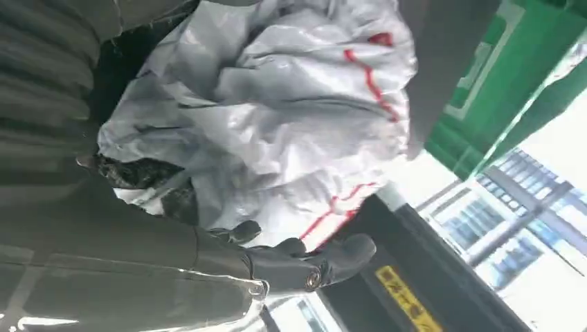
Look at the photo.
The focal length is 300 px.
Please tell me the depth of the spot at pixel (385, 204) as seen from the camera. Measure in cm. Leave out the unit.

41.2

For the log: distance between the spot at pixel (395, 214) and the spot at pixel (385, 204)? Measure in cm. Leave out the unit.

1.8

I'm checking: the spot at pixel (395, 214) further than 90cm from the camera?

nope

